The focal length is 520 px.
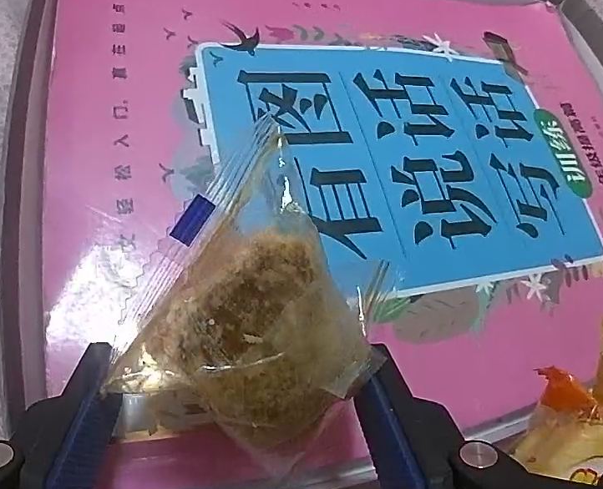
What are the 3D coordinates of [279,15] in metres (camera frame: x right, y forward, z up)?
(-0.008, 0.214, 0.102)

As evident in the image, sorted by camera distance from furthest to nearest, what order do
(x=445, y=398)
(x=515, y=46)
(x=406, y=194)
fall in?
1. (x=515, y=46)
2. (x=406, y=194)
3. (x=445, y=398)

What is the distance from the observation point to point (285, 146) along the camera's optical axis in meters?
0.181

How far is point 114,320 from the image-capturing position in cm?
13.7

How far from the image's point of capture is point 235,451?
114 millimetres

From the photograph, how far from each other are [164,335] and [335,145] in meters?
0.113

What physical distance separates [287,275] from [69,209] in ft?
0.271

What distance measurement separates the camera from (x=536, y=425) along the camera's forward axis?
109 mm

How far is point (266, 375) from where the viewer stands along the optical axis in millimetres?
100

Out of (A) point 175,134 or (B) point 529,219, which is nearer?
(A) point 175,134

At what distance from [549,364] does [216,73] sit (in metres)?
0.167

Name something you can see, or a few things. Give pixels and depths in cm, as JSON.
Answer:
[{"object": "grey tray", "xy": [19, 184], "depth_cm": 12.6}, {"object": "pink book", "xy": [119, 117], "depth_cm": 16.8}]

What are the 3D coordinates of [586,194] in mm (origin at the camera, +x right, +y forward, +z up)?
(136, 218, 22)

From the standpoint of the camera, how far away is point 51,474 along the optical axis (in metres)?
0.068

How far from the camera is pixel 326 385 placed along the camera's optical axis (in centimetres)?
10.4

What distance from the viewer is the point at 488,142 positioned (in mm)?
212

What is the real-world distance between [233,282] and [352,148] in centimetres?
10.3

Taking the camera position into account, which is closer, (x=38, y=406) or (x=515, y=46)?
(x=38, y=406)
